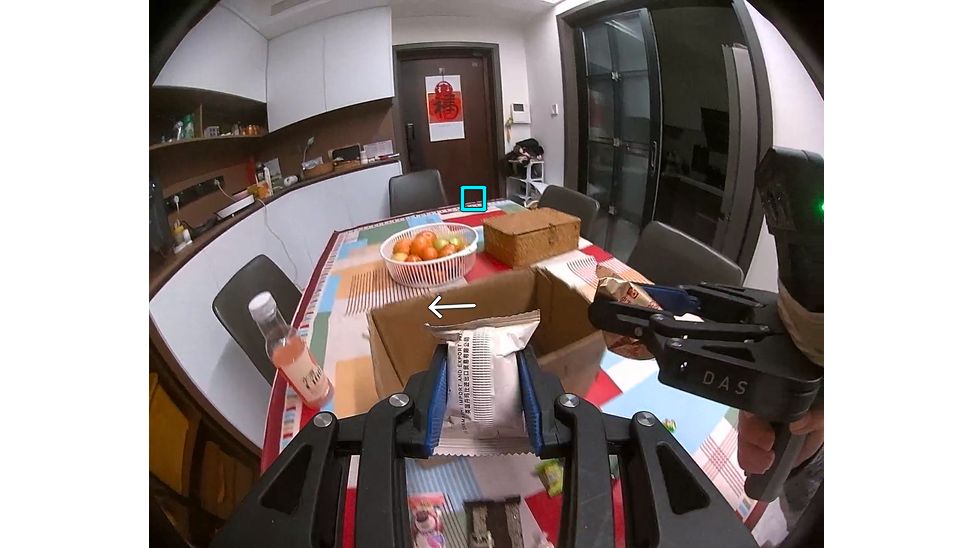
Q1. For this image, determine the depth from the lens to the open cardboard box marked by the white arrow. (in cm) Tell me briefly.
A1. Maybe 31.2 cm.

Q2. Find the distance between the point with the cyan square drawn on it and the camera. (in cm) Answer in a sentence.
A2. Its depth is about 256.3 cm.

